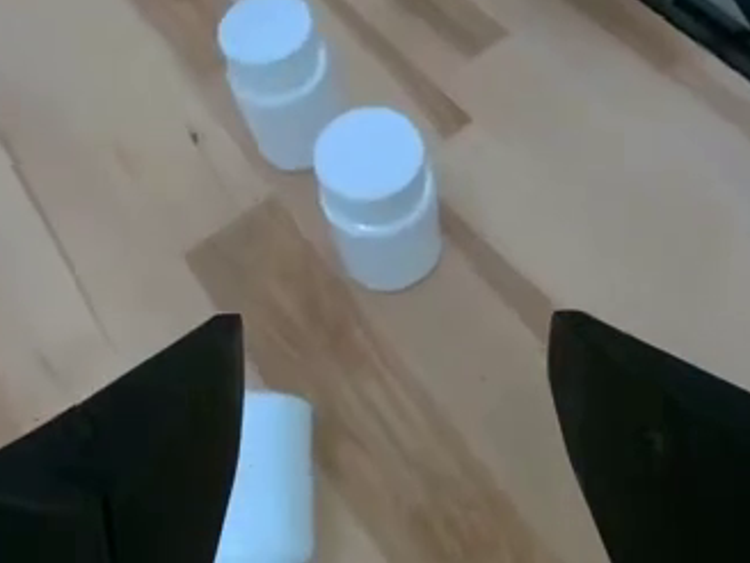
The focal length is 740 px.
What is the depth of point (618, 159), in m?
0.299
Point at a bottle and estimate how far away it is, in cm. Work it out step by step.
Location: (373, 175)
Opposite edges: (323, 208), (436, 190)
Apparent size = √((436 − 323)² + (208 − 190)²) = 114 px
Real size ≈ 3.8 cm
Distance = focal length × real size / apparent size = 740 × 3.8 / 114 = 24.7 cm
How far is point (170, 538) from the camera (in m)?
0.074
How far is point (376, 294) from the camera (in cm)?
28.9
